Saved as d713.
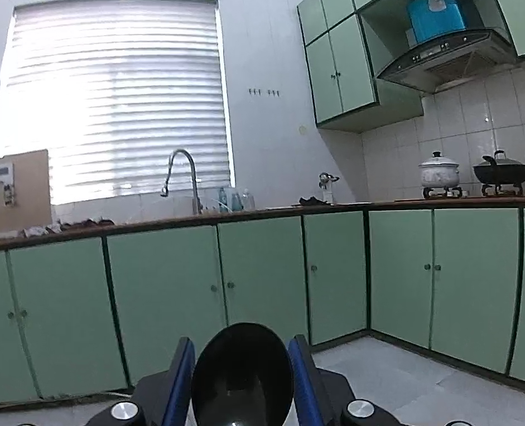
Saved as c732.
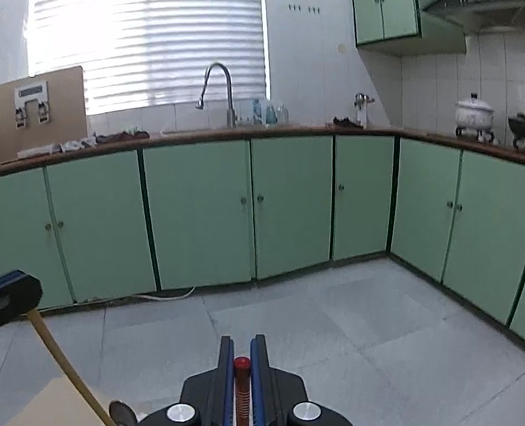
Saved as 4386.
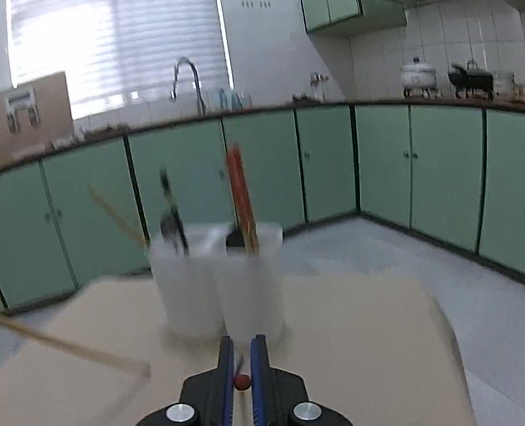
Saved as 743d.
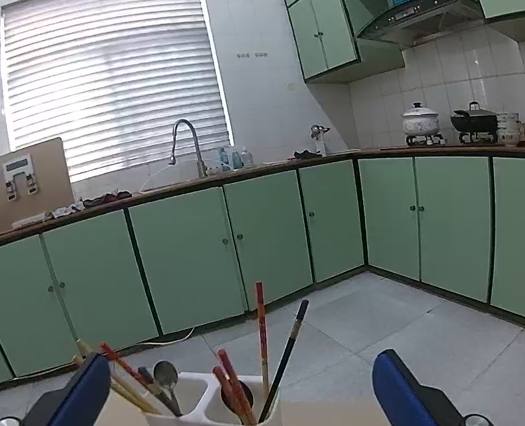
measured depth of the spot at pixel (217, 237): 171cm
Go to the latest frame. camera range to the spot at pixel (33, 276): 135cm
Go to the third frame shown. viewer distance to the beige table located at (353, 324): 40cm
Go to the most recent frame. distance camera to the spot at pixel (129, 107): 201cm
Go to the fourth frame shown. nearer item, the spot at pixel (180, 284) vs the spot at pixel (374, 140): the spot at pixel (180, 284)
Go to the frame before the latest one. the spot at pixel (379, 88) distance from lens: 251cm
